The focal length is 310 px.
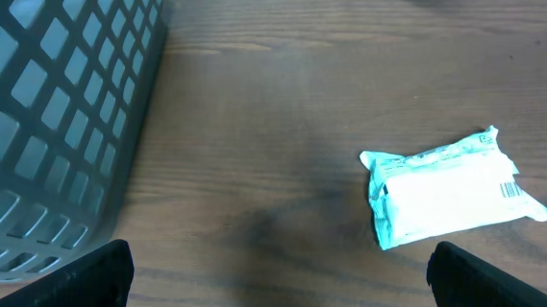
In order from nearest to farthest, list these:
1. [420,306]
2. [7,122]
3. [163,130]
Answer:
[7,122] < [420,306] < [163,130]

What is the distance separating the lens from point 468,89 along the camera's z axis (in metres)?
0.31

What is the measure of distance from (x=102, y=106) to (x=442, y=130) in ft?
0.97

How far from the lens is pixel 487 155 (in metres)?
0.24

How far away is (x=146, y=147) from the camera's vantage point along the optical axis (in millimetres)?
316

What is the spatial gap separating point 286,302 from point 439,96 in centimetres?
24.1

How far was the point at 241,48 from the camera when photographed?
0.37 meters

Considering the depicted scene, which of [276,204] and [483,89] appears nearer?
[276,204]

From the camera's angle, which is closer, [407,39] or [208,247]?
[208,247]

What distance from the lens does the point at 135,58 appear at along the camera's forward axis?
0.29 m

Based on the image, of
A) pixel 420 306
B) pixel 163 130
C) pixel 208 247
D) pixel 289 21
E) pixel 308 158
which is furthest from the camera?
pixel 289 21

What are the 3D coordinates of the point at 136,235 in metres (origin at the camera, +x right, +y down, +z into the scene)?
(-0.119, 0.071, 0.273)

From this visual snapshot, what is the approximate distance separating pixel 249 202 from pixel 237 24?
23.9 cm

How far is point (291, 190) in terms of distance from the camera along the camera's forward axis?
277mm

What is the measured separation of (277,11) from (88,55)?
0.25 meters

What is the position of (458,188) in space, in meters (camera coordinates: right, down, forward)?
(0.142, 0.027, 0.237)

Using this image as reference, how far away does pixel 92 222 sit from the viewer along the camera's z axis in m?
0.24

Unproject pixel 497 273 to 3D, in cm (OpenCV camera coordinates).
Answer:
(5.2, 2.8, 7.1)

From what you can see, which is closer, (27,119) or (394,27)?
(27,119)

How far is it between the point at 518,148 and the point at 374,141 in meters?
0.12

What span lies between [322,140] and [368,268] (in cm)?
11.9

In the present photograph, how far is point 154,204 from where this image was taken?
0.28 metres

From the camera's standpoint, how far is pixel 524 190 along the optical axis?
25.3cm
